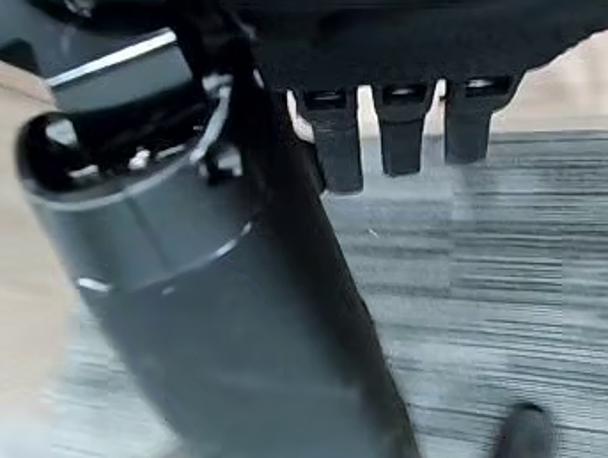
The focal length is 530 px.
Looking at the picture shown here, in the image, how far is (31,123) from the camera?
67 millimetres

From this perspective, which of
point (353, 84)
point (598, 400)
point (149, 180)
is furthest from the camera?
point (598, 400)

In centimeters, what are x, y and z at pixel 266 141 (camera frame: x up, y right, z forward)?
(1.0, -0.4, 6.2)

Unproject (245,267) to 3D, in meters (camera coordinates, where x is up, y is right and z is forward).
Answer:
(-0.004, -0.007, 0.062)

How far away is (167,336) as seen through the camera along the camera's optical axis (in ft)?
0.216

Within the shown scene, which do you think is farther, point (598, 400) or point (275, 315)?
point (598, 400)

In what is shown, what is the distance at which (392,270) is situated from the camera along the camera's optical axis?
2.197 ft

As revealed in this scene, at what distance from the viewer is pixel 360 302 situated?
8.1 cm

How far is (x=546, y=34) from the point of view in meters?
0.067

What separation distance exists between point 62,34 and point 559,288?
62.8 cm

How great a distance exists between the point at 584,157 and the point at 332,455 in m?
0.620

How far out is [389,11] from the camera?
0.060 meters

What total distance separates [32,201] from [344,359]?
0.043m

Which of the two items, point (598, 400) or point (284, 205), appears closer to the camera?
point (284, 205)

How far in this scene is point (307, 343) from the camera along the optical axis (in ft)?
0.226

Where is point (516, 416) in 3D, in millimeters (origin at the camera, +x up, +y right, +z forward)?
(-208, 237, 587)

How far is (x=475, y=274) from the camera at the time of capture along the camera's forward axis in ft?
2.067

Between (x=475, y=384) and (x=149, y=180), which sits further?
(x=475, y=384)

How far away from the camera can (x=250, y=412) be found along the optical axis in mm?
73

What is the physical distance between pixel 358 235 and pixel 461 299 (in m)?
0.152

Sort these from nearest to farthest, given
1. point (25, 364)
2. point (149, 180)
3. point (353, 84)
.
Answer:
point (149, 180)
point (353, 84)
point (25, 364)

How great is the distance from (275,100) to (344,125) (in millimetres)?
61

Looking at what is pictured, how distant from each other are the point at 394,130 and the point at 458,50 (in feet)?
0.218
